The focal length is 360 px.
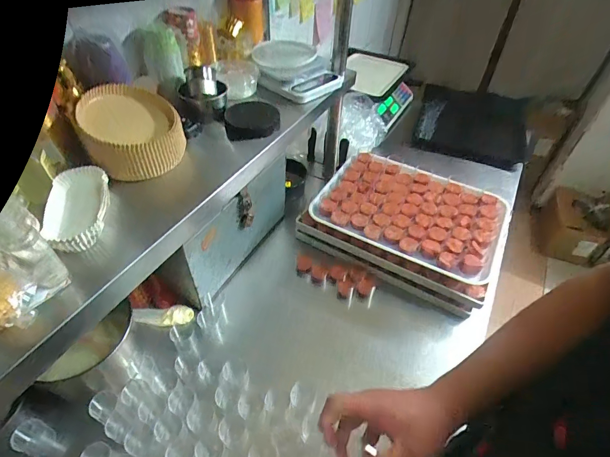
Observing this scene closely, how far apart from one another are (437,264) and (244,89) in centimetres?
55.1

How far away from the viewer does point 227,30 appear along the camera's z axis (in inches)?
32.49

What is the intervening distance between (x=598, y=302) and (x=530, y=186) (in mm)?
1825

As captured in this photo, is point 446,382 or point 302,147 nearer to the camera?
point 446,382

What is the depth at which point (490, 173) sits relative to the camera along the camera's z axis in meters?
1.14

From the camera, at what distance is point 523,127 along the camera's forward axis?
1.80 meters

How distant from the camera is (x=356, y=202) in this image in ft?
2.83

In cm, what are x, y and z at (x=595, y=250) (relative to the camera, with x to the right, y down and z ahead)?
(143.0, 10.9, 178.0)

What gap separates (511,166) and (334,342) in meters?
0.84

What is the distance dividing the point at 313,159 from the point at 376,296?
1.699 ft

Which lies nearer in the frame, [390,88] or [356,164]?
[356,164]

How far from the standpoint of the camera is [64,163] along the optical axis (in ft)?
1.87

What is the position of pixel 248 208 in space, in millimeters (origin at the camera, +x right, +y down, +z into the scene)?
(-120, -42, 771)

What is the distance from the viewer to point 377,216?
0.84 m

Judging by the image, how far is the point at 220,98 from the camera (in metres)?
0.71

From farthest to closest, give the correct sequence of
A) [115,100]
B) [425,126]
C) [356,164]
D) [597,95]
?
[597,95]
[425,126]
[356,164]
[115,100]

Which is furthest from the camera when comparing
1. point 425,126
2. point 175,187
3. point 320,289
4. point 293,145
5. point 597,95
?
point 597,95

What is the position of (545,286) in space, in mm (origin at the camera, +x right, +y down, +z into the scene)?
(1200, 292, 1803)

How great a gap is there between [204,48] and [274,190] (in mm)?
352

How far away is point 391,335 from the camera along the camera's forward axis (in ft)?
2.54

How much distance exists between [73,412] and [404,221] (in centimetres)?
73.5

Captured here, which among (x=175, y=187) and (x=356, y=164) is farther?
(x=356, y=164)

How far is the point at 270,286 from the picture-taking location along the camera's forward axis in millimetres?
979
